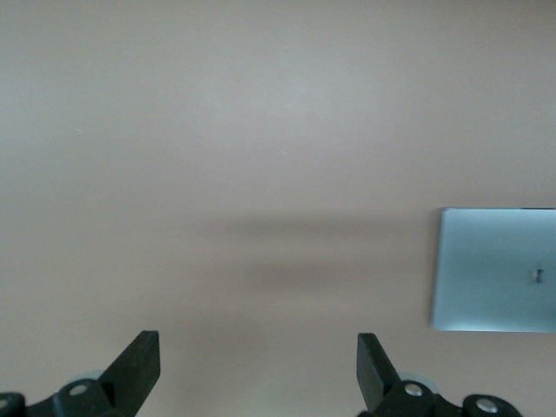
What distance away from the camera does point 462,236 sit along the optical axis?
534 mm

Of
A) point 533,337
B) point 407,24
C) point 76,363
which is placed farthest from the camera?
point 76,363

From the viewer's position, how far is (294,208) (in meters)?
0.541

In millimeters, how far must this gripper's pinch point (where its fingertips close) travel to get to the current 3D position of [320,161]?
396

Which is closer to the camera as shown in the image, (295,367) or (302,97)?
(302,97)

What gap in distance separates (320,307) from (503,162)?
0.370m

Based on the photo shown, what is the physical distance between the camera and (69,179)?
0.546 metres

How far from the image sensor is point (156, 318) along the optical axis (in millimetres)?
583

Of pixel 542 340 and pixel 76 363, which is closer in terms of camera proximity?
pixel 542 340

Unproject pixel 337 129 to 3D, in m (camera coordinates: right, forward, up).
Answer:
(0.087, 0.517, 0.128)

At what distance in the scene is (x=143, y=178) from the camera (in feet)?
1.776

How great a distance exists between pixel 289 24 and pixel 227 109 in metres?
0.155

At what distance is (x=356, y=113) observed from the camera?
0.512m

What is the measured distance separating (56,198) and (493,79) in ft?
2.336

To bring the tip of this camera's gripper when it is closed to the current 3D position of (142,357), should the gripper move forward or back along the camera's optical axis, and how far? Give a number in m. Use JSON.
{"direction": "back", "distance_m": 0.031}

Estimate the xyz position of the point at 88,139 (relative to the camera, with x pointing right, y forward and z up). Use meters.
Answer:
(-0.308, 0.534, 0.117)

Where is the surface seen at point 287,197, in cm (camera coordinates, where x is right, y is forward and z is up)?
(1.0, 53.8, 2.3)

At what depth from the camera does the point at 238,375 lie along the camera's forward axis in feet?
1.954

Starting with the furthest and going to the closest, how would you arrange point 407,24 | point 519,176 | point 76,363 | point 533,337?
point 76,363
point 533,337
point 519,176
point 407,24

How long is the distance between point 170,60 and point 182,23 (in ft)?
0.186

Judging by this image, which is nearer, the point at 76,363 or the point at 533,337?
the point at 533,337

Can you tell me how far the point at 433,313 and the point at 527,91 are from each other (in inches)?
14.64

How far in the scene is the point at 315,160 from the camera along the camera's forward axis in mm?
527

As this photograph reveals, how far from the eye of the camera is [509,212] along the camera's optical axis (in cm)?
52.5

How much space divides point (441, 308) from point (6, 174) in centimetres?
75.2

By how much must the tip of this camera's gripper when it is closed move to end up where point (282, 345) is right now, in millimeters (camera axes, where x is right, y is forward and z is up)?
(14, 418, -168)

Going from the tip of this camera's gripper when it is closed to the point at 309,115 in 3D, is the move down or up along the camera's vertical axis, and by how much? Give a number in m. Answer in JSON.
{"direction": "up", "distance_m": 0.211}
